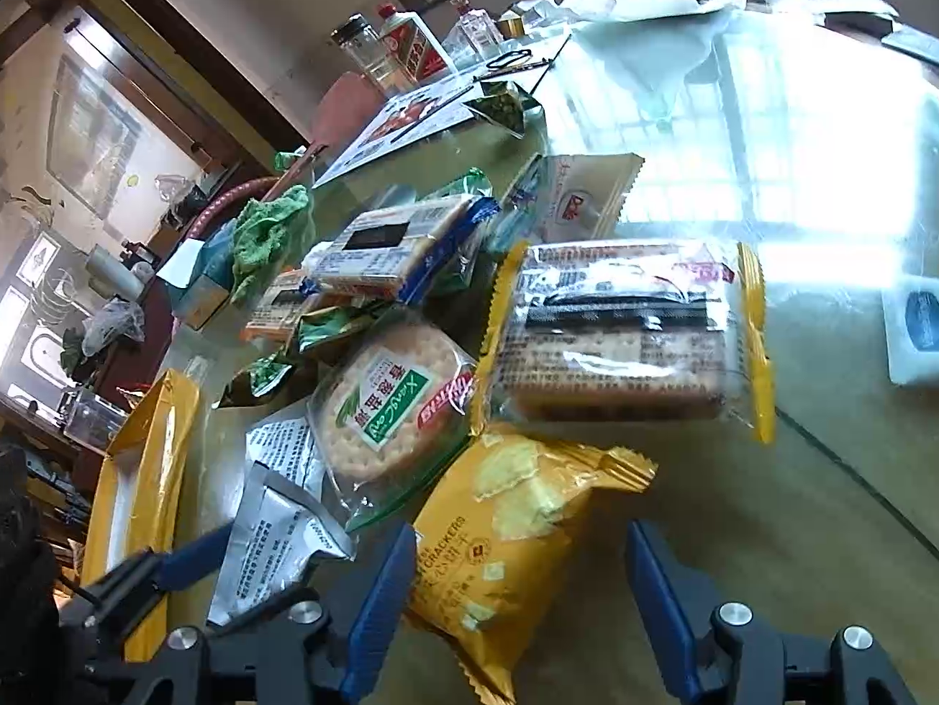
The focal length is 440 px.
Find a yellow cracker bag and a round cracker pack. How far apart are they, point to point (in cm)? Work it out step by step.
Yellow cracker bag: at (496, 525), depth ≈ 11.9 cm
Round cracker pack: at (388, 418), depth ≈ 17.3 cm
Gap across the image ≈ 5.5 cm
Depth gap = 17.3 - 11.9 = 5.4 cm
Distance = √(gap across the image² + depth gap²) = √(5.5² + 5.4²) = 7.7 cm
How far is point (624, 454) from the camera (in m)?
0.127
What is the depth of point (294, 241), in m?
0.416
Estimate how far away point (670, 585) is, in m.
0.082
